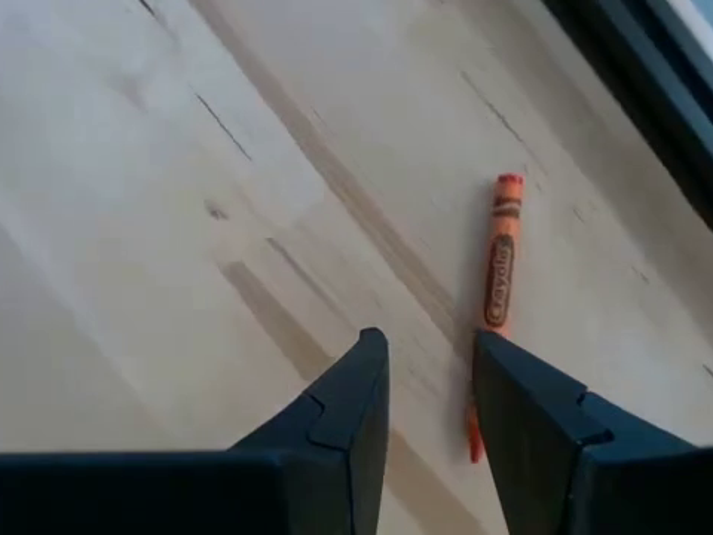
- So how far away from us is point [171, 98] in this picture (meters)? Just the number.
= 0.157
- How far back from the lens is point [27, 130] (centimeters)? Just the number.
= 15.6
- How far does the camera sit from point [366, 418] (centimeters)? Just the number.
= 6.7
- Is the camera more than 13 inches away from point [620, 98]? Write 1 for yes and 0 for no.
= 0
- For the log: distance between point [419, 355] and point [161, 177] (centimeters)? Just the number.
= 10.0
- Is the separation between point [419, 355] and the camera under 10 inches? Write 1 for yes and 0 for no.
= 1
